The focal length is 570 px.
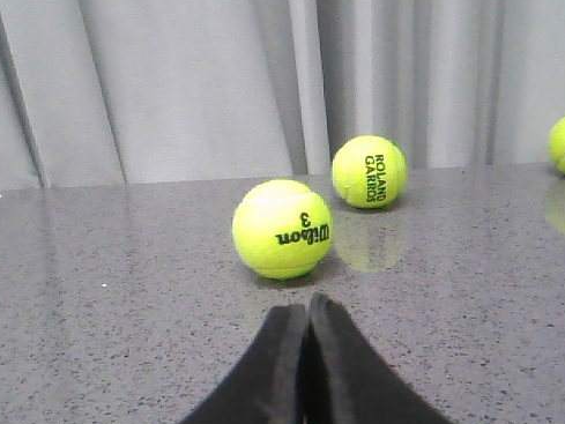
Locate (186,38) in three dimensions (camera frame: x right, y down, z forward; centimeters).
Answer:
(-10.4, -18.9, 62.3)

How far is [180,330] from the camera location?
339mm

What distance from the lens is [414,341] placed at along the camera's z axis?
30.9cm

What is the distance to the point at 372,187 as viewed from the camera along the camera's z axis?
1.636 feet

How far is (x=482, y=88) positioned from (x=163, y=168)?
38.5 centimetres

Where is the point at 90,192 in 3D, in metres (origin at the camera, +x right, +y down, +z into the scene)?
(-0.218, -0.022, 0.657)

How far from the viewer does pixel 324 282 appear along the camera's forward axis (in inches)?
15.21

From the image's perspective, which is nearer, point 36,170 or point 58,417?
point 58,417

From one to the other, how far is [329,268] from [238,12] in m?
0.336

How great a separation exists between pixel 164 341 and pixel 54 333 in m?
0.072

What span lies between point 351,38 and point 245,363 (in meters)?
0.590

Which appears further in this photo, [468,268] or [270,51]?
[270,51]

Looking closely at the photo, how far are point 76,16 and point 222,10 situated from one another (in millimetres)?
154

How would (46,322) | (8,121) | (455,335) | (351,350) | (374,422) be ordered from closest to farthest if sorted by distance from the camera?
(374,422) → (351,350) → (455,335) → (46,322) → (8,121)

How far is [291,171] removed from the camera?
2.221 ft

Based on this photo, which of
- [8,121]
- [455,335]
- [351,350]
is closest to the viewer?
[351,350]

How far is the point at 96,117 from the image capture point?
649 mm

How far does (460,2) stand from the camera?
1.974 feet

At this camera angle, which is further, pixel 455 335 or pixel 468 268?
pixel 468 268

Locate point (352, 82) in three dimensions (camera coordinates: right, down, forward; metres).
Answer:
(0.082, -0.150, 0.652)

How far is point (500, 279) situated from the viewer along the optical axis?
37.1cm

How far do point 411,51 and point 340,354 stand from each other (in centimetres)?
60.4

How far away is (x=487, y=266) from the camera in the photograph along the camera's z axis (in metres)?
0.392
